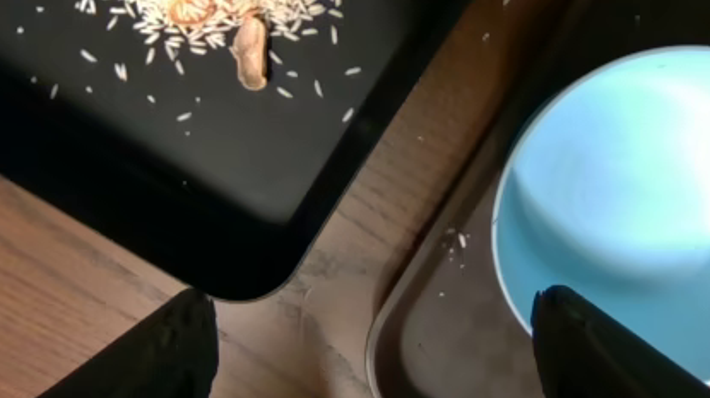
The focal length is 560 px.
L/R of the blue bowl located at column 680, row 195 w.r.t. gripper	Right.
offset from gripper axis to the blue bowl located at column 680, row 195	Right by 12.7 centimetres, down by 5.4 centimetres.
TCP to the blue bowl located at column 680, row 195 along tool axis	11.9 centimetres.
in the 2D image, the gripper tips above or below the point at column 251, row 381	Above.
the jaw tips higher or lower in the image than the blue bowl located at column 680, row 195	Lower.
